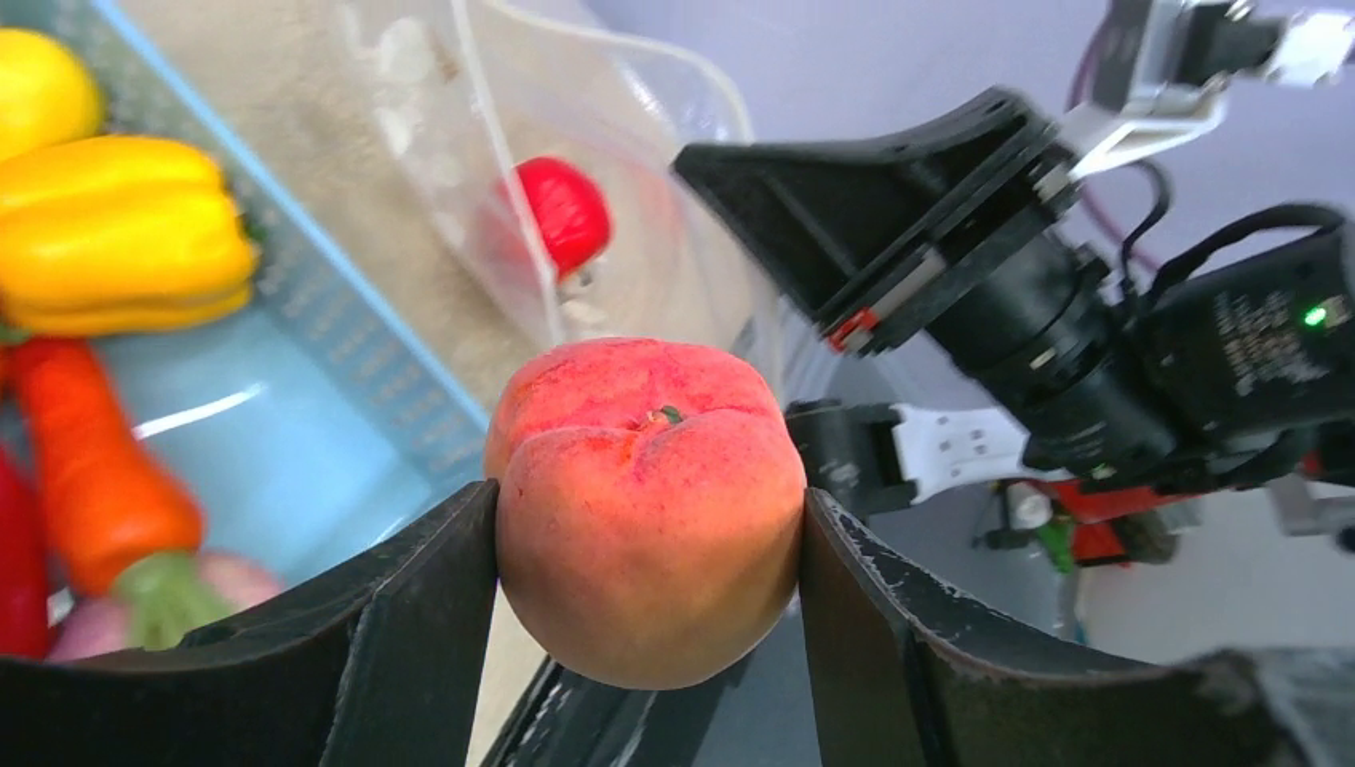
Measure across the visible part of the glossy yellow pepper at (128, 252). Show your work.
Real size ≈ 7.5 cm
Endpoints: (128, 136), (128, 331)
Size in pixels = 331 − 136 = 195 px
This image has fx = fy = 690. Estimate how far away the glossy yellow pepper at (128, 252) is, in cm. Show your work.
Depth = focal length × real size ÷ size in pixels = 690 × 7.5 ÷ 195 = 26.5 cm
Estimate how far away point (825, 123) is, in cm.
61.0
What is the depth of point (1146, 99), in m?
0.207
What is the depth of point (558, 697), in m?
0.395
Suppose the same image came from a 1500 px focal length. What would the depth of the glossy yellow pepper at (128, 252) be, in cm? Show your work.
Depth = focal length × real size ÷ size in pixels = 1500 × 7.5 ÷ 195 = 57.7 cm
